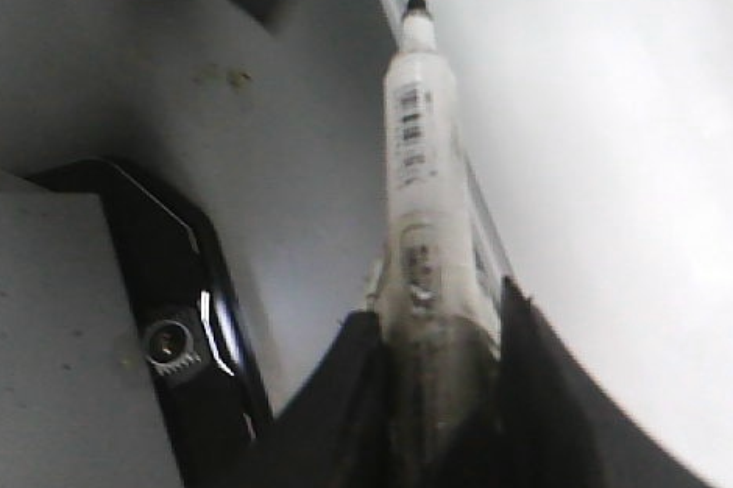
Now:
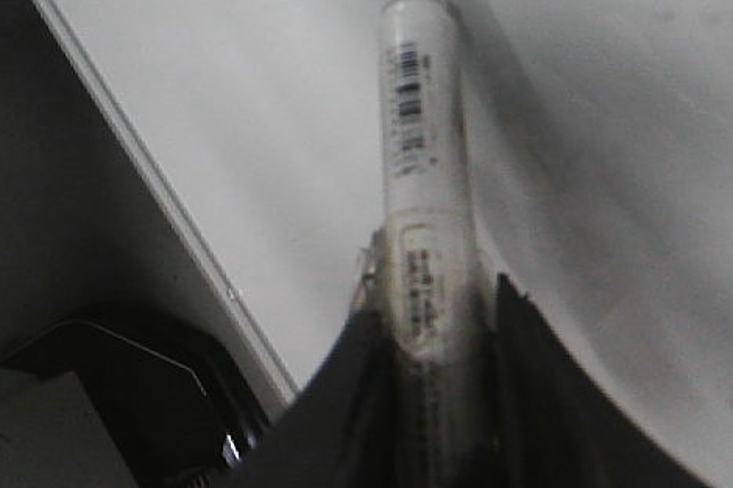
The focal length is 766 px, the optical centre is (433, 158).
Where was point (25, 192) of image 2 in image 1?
[66, 39]
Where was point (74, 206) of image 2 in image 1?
[108, 65]
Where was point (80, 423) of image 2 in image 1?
[96, 233]
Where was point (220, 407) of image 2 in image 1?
[205, 271]
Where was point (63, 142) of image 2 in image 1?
[113, 6]
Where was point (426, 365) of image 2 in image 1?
on the gripper
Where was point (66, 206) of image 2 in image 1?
[101, 62]
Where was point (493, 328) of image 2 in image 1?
on the gripper
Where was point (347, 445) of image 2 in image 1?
on the gripper
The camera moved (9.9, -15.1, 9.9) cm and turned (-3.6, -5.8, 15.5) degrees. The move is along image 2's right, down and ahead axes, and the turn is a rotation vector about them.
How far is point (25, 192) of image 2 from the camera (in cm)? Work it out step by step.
Match in image 1: (66, 39)
Lens distortion: small
Without the rotation = (66, 39) rotated by (3.6, 5.8, -15.5) degrees = (130, 85)
Disparity in y = 85 - 192 = -107 px
Pixels from centre = 85 - 158 = -73 px
Depth = (focal length · move down - pixels from centre · move ahead) / disparity = (766 · (-15.1) - (-73) · 9.9) / (-107) = (-11566.6 - (-722.7)) / (-107) = -10843.9 / (-107) = 101.3 cm
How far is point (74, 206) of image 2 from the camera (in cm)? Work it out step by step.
Match in image 1: (108, 65)
Lens distortion: small
Without the rotation = (108, 65) rotated by (3.6, 5.8, -15.5) degrees = (175, 98)
Disparity in y = 98 - 206 = -108 px
Pixels from centre = 98 - 158 = -60 px
Depth = (focal length · move down - pixels from centre · move ahead) / disparity = (766 · (-15.1) - (-60) · 9.9) / (-108) = (-11566.6 - (-594)) / (-108) = -10972.6 / (-108) = 101.6 cm
